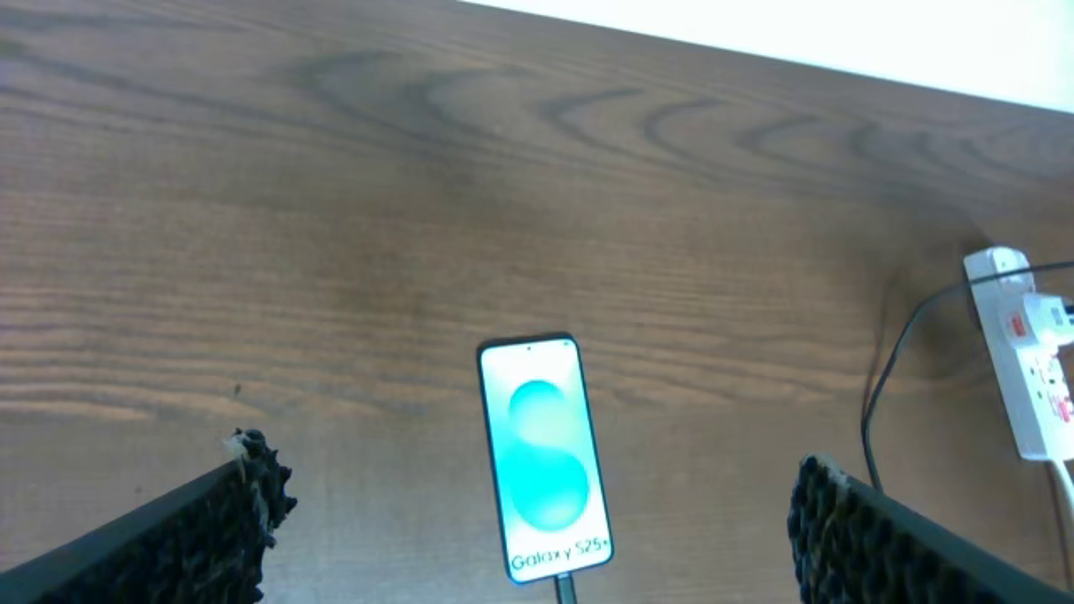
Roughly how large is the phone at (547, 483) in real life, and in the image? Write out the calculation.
Real size ≈ 16.0 cm
Endpoints: (523, 338), (562, 573)
Apparent size = √((562 − 523)² + (573 − 338)²) = 238 px
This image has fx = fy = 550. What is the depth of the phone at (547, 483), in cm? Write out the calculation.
Distance = focal length × real size ÷ apparent size = 550 × 16.0 ÷ 238 = 37.0 cm
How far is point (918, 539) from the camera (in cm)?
6.9
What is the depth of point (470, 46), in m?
0.46
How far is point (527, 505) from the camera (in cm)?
36.4
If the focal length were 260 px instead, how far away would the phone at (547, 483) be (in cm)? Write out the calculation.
Distance = focal length × real size ÷ apparent size = 260 × 16.0 ÷ 238 = 17.5 cm
